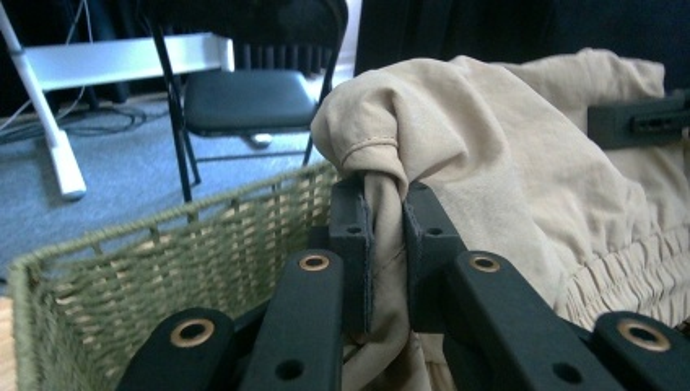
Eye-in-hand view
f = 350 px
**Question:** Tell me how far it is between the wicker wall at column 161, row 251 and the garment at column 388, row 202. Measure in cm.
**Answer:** 17 cm.

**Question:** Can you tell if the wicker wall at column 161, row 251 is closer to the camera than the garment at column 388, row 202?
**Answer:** Nope.

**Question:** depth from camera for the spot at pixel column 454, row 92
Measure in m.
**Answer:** 0.12 m.

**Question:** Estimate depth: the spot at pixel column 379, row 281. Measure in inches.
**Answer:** 3 in.

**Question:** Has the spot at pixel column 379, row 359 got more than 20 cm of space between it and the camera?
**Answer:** Nope.

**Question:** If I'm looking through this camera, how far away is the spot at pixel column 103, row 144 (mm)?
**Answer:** 1518 mm.

